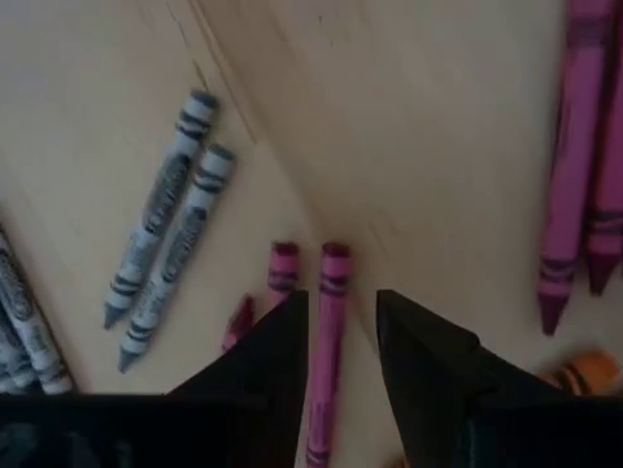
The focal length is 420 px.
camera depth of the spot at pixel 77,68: 5.6 inches
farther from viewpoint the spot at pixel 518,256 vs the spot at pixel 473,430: the spot at pixel 518,256
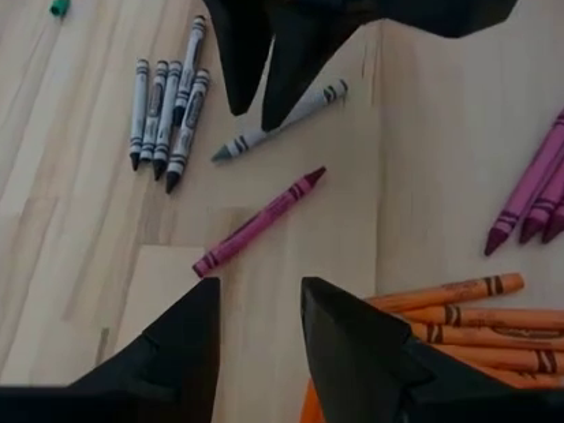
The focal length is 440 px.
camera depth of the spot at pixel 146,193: 10.6 inches
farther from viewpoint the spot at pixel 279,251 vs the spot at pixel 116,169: the spot at pixel 116,169
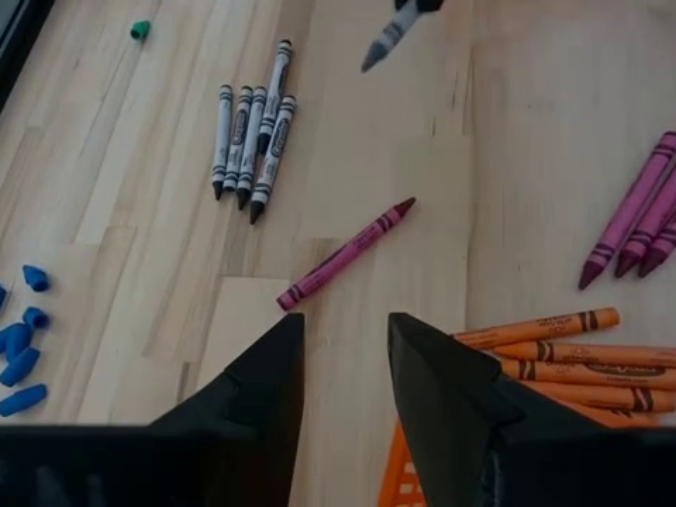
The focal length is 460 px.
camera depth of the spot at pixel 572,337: 8.1 inches
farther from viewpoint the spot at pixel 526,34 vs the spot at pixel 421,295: the spot at pixel 526,34
